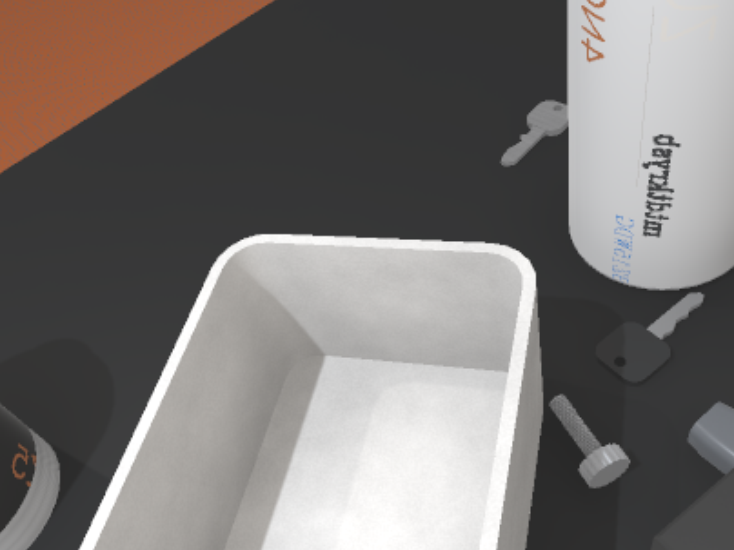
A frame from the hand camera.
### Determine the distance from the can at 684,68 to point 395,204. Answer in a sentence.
A straight line from the can at 684,68 to point 395,204 would be 14.9 cm long.

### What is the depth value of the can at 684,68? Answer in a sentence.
Measured from the camera, the can at 684,68 is 19.0 cm away.

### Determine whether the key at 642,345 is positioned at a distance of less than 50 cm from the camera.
yes

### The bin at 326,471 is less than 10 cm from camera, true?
no

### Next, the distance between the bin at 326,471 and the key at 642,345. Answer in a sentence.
Taking depth into account, the bin at 326,471 and the key at 642,345 are 11.4 cm apart.

